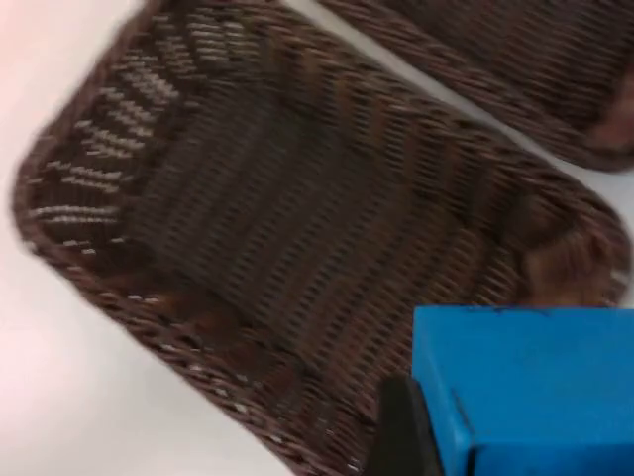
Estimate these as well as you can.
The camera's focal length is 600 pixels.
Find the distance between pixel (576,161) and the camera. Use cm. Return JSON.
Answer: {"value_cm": 29.3}
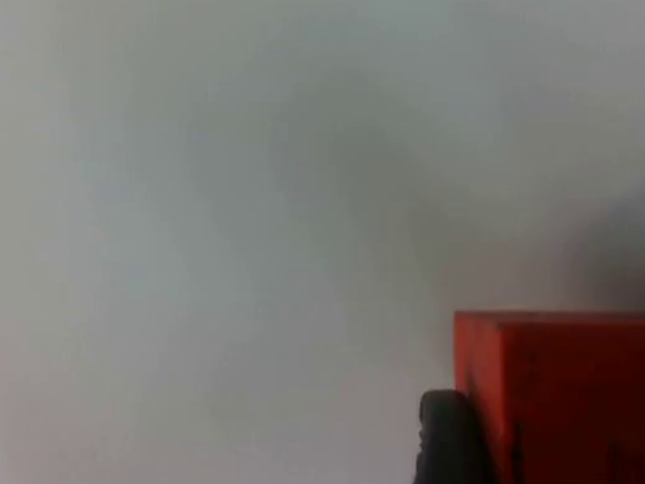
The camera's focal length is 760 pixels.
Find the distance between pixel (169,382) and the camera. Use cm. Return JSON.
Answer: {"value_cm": 16.4}
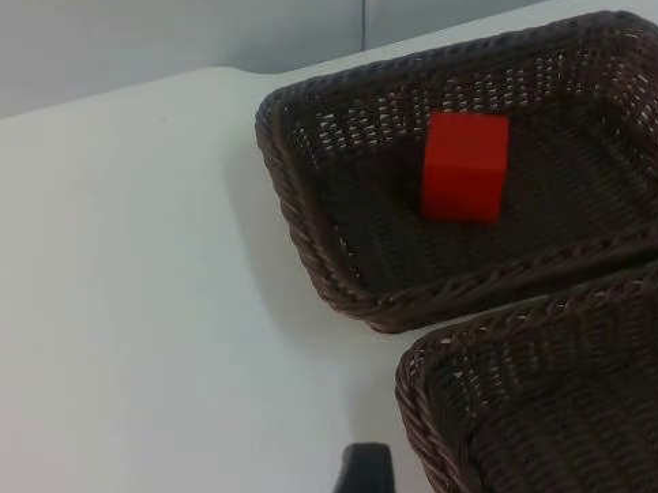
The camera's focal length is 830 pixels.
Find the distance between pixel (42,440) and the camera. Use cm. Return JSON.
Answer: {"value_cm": 48.0}
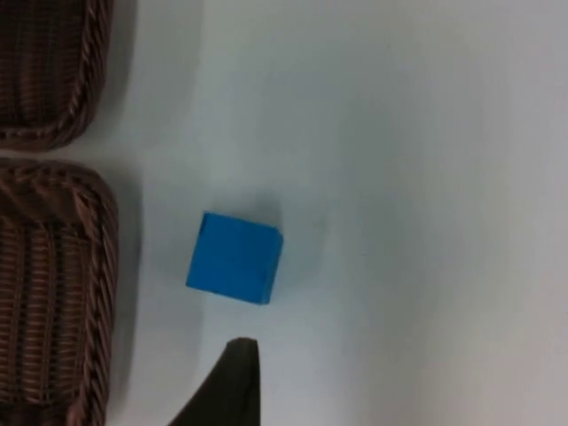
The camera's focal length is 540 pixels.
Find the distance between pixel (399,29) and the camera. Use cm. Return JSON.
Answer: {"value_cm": 41.3}
